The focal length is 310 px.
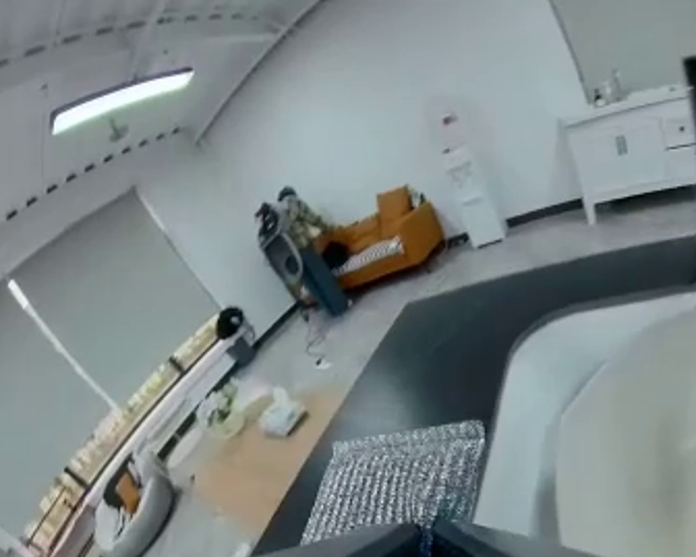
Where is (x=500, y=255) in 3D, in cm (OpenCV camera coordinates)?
(121.1, -23.1, 239.8)

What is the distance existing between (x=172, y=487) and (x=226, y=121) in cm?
398.8

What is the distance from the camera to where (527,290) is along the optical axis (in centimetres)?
31.3

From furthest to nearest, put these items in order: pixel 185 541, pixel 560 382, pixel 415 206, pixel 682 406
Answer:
pixel 415 206 → pixel 185 541 → pixel 560 382 → pixel 682 406

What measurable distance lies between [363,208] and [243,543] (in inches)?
128.24

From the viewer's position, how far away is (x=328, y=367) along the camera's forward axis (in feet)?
7.921

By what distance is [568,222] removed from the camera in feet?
7.304

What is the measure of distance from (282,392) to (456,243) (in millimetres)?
2663

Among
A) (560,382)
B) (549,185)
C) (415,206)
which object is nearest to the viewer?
(560,382)

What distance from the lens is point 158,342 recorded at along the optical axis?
11.934 feet

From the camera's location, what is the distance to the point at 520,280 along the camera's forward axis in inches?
13.25

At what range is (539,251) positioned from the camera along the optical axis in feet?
6.836

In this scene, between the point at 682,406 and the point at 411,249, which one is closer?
the point at 682,406

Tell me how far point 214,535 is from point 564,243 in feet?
9.953

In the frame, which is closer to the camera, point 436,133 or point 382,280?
point 436,133

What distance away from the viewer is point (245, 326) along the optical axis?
4129mm

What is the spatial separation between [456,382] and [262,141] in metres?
4.156

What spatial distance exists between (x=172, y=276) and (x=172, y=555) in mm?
3120

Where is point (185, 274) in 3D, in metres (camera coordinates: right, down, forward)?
(-2.047, -0.119, 4.021)

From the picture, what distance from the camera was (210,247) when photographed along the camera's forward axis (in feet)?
13.871

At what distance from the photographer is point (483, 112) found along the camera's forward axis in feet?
8.352

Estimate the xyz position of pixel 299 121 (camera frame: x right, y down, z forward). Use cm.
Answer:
(-56.1, -170.3, 349.8)

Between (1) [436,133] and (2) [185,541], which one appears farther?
(1) [436,133]
